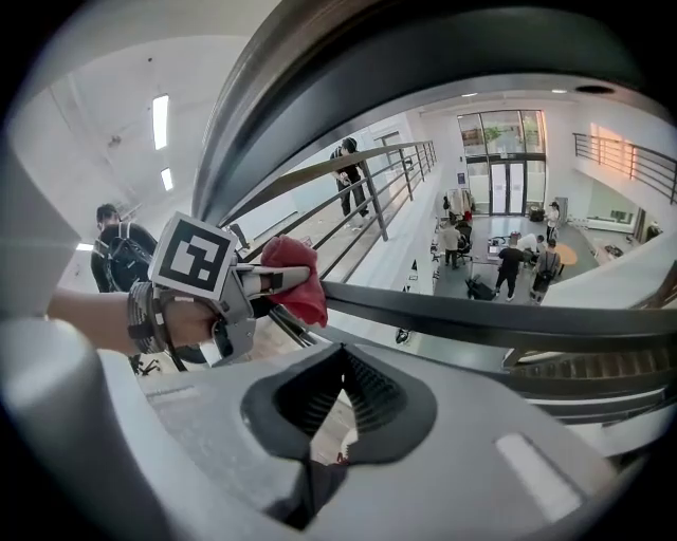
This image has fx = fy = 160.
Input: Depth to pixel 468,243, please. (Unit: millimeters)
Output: 3863 mm.
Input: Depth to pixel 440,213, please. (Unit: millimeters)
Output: 6439 mm.
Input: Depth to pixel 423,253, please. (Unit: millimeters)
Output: 2682 mm.
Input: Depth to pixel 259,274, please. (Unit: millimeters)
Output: 180 mm.
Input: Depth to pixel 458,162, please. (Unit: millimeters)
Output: 4789 mm.
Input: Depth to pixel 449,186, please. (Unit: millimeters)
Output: 5570 mm.
